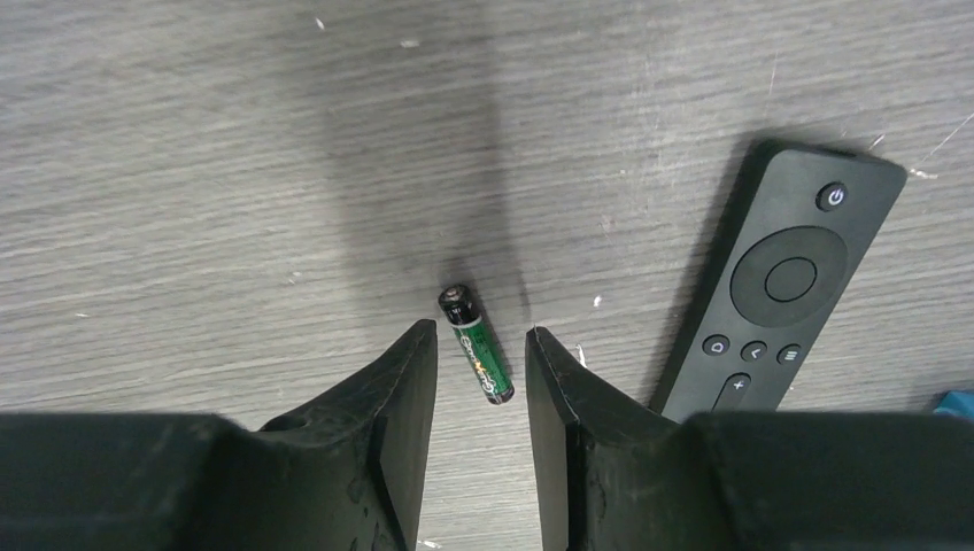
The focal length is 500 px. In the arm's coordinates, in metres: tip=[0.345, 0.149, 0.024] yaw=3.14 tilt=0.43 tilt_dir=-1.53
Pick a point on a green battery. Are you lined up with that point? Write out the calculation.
Green battery: at (457, 304)
Where the gripper would land: (480, 325)
Error right in the image ≈ -0.007 m
Error up in the image ≈ 0.007 m
Image right, in the arm's axes = (cos(yaw), sin(yaw)) = (cos(3.14), sin(3.14)) = (-1.000, 0.002)
Image up, in the arm's axes = (-sin(yaw), cos(yaw)) = (-0.002, -1.000)
Move = error right × image right + error up × image up = -0.007 × (-1.000, 0.002) + 0.007 × (-0.002, -1.000) = (0.007, -0.007) m
New position = tip + move = (0.345, 0.149) + (0.007, -0.007) = (0.352, 0.142) m
Length of the move = √(0.007² + (-0.007)²) = 0.010 m
Lined up (within 0.02 m)? 0.010 < 0.02, so yes
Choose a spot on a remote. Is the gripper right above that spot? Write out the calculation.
Remote: at (813, 198)
Where the gripper would land: (480, 325)
Error right in the image ≈ 0.086 m
Error up in the image ≈ 0.043 m
Image right, in the arm's axes = (cos(yaw), sin(yaw)) = (cos(3.14), sin(3.14)) = (-1.000, 0.002)
Image up, in the arm's axes = (-sin(yaw), cos(yaw)) = (-0.002, -1.000)
Move = error right × image right + error up × image up = 0.086 × (-1.000, 0.002) + 0.043 × (-0.002, -1.000) = (-0.086, -0.043) m
New position = tip + move = (0.345, 0.149) + (-0.086, -0.043) = (0.259, 0.106) m
Length of the move = √((-0.086)² + (-0.043)²) = 0.096 m
Lined up (within 0.02 m)? 0.096 ≥ 0.02, so no
